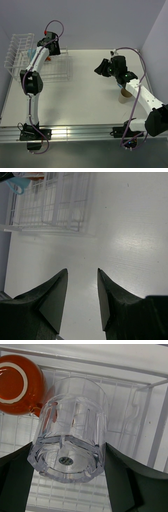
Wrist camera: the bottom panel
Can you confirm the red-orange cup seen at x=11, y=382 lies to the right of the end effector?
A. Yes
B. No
B
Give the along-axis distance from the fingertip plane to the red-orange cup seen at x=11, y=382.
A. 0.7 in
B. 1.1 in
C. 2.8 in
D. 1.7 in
C
